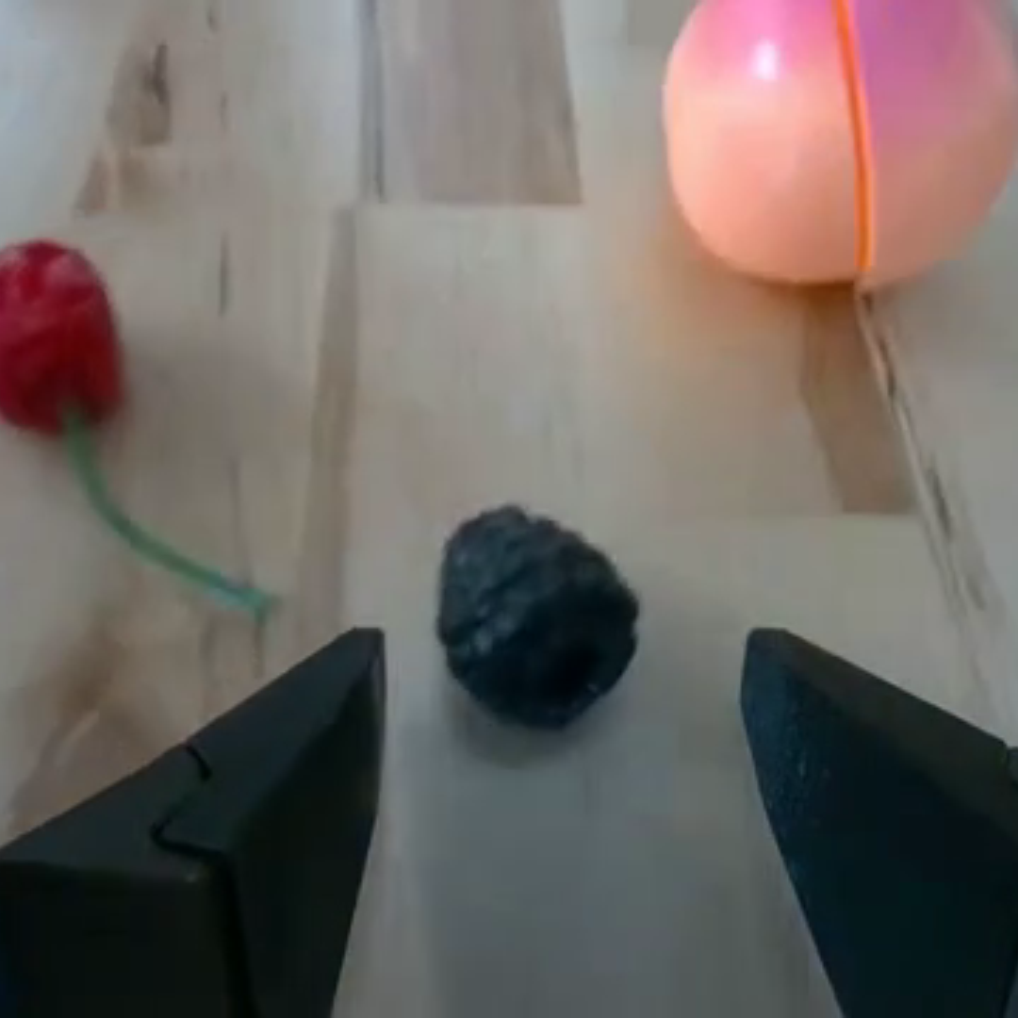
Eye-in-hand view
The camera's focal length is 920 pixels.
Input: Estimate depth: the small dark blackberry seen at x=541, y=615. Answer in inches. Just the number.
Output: 4.0
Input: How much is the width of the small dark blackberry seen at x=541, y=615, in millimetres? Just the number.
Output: 26
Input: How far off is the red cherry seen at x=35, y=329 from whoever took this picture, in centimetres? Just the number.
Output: 11.9
